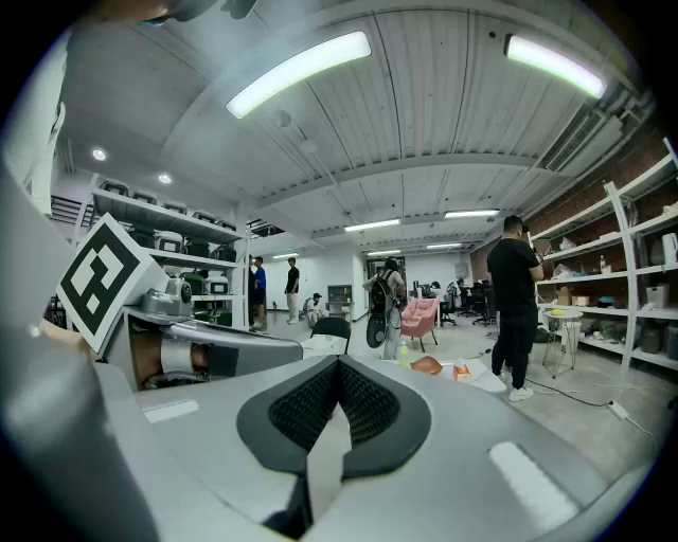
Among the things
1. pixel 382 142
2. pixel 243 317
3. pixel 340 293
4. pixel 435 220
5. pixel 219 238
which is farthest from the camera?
pixel 340 293

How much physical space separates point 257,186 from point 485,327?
18.808ft

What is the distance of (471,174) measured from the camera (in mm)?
1960

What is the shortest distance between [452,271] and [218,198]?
699.9 centimetres

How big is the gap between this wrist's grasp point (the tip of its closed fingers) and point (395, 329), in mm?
2221

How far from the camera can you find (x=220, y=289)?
1.739 meters

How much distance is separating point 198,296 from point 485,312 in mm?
5889

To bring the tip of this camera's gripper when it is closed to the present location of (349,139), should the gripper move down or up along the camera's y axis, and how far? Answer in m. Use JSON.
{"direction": "up", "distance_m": 1.798}

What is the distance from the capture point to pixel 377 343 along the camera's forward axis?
2.006 meters

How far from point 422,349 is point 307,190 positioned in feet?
10.751

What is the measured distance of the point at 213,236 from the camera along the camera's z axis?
182.3 centimetres

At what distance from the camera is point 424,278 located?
5.509 metres

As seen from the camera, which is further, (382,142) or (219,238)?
(219,238)

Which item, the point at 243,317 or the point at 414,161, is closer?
the point at 414,161

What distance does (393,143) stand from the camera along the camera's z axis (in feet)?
5.545

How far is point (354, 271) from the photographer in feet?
17.148

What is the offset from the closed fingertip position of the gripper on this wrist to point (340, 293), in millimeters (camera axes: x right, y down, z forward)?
(42, 515, 5208)

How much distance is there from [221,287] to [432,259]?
244.39 inches

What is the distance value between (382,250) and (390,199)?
2.637 m

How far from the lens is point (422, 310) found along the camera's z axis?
2.894 meters

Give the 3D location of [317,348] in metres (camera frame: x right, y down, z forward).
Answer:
(-0.213, 0.691, 1.455)

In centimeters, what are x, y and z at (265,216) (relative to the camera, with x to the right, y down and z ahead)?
(-155.7, -127.0, 307.9)

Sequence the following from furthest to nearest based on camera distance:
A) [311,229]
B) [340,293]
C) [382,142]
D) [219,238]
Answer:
[340,293] → [311,229] → [219,238] → [382,142]

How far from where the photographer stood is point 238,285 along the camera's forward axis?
230.5cm

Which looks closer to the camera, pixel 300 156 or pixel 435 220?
pixel 300 156

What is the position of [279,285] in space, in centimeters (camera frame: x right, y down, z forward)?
(-236.7, 33.5, 606.3)

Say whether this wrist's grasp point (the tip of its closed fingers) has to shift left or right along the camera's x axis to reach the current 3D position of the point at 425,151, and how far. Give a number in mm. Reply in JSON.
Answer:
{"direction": "right", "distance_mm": 1199}
